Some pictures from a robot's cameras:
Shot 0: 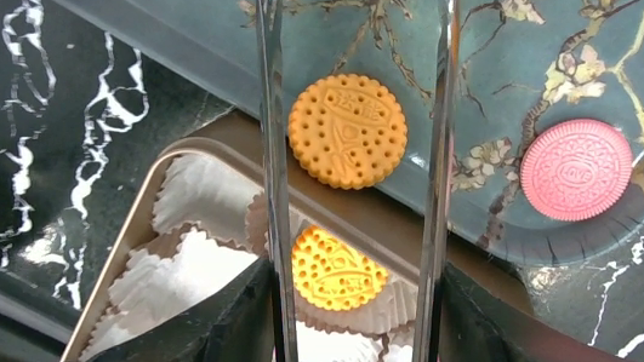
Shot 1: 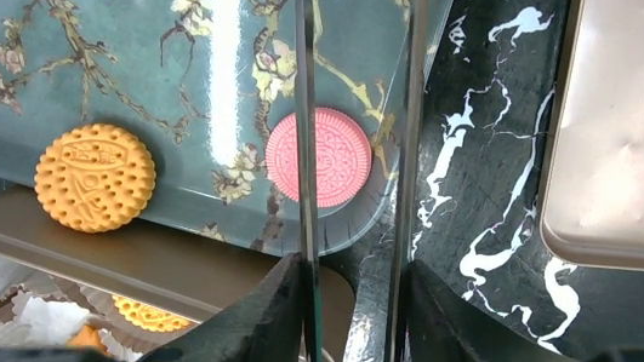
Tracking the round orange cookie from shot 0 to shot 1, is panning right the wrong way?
yes
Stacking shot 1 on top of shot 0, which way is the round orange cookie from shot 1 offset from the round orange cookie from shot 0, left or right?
left
